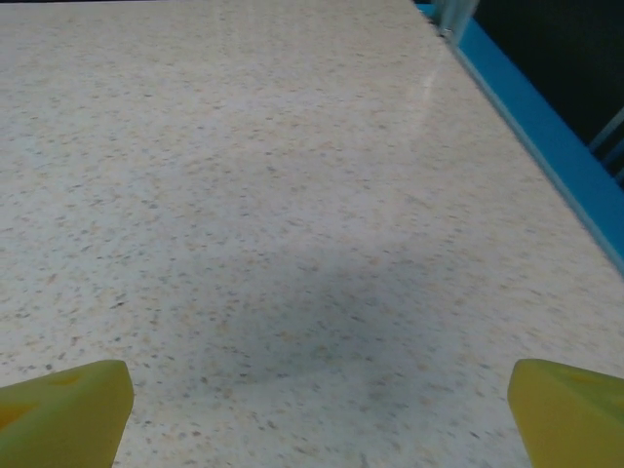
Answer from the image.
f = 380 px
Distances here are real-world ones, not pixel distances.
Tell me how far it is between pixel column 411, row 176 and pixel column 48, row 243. 24.5 cm
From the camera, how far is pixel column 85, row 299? 21.0 cm
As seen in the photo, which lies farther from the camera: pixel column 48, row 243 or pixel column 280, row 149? pixel column 280, row 149
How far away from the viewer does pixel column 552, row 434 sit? 7.8 cm
